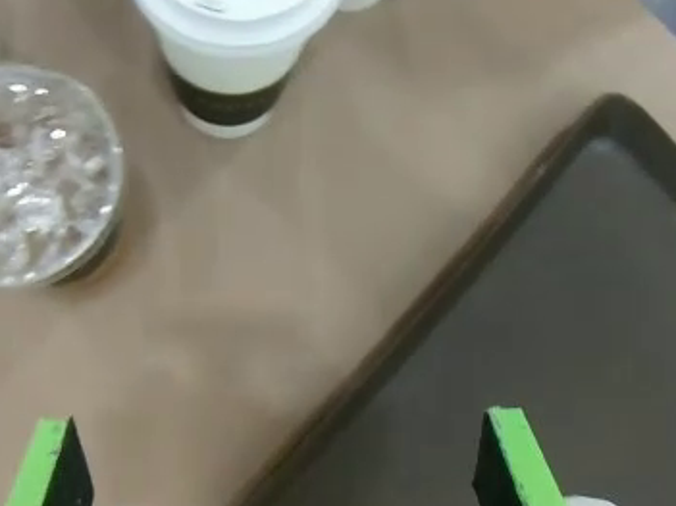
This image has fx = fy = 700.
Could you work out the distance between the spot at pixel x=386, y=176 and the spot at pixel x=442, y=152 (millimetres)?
41 millimetres.
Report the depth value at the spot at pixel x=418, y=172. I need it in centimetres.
43.6 centimetres.
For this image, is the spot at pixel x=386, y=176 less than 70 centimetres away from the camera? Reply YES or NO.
YES.
